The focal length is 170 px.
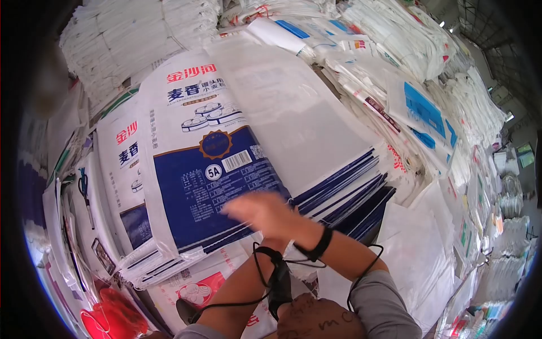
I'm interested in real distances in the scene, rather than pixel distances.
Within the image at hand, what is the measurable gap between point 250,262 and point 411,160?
3.317 feet

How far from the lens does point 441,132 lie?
2.434 ft

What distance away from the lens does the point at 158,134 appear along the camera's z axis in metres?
0.430

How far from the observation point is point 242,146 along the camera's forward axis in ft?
1.602

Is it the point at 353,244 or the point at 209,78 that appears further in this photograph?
the point at 209,78

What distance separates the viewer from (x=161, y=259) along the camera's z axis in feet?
1.281

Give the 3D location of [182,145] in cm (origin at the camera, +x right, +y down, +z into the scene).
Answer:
(-29.3, -7.2, 44.7)

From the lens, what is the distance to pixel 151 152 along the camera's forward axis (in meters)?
0.404

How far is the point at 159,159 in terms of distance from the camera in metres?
0.410

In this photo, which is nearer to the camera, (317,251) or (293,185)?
(317,251)

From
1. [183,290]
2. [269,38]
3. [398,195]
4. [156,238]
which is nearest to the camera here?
[156,238]

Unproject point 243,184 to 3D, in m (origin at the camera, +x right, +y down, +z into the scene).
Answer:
(-0.103, 0.037, 0.443)

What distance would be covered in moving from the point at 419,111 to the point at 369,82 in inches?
14.73

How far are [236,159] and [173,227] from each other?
250 millimetres

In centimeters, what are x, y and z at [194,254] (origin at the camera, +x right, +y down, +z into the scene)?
(-23.6, 22.7, 38.2)

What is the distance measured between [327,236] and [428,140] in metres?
0.840

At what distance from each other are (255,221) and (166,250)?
0.232m

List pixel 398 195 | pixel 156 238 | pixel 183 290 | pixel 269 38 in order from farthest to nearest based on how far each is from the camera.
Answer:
pixel 269 38 > pixel 398 195 > pixel 183 290 > pixel 156 238

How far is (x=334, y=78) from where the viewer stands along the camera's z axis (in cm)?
89.7

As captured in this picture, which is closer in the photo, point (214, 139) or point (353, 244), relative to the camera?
point (353, 244)

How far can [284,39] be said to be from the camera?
2.842 feet

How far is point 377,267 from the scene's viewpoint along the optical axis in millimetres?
287

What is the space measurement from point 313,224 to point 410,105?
36.25 inches
